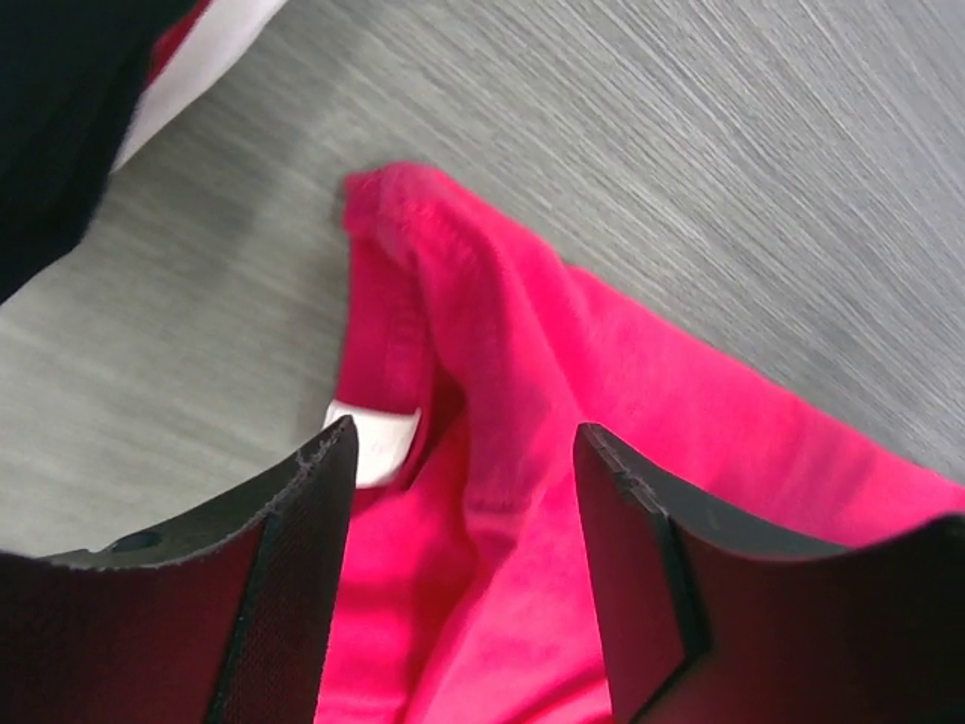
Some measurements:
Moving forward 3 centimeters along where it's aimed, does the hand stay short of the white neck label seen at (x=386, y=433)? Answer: no
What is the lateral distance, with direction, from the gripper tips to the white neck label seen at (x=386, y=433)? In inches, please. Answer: 1.0 to the left
